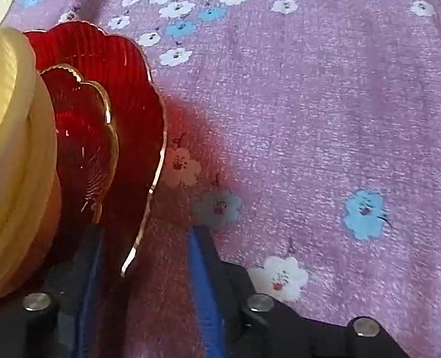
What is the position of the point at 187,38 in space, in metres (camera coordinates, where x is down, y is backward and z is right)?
(-0.095, -0.229, -0.020)

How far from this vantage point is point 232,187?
17.0 centimetres

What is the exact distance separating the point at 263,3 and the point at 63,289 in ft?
0.742

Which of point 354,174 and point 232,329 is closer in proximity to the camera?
point 232,329

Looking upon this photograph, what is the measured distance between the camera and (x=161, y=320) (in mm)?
140

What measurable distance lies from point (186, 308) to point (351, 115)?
0.124 metres

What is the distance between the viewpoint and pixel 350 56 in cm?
19.6

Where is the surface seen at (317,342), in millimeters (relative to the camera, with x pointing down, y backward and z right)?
(38, -75, 24)

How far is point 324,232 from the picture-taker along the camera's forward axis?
0.152m

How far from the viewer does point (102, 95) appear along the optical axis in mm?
164

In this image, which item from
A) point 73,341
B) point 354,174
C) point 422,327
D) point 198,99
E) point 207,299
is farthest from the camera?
point 198,99

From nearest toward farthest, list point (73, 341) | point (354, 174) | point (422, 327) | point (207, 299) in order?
point (73, 341) < point (207, 299) < point (422, 327) < point (354, 174)

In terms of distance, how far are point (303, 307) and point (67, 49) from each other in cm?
17.9

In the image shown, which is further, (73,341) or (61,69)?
(61,69)

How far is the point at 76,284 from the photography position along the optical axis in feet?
0.278

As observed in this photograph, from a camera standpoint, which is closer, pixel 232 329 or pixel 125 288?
pixel 232 329

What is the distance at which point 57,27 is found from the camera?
0.586 feet

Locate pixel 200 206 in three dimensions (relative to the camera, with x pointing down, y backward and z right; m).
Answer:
(0.013, -0.167, -0.009)

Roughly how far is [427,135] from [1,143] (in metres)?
0.186

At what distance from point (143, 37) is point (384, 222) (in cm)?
20.0

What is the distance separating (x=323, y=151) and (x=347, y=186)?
0.022 m

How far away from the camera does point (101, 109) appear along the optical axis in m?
0.162

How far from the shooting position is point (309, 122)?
0.593 ft
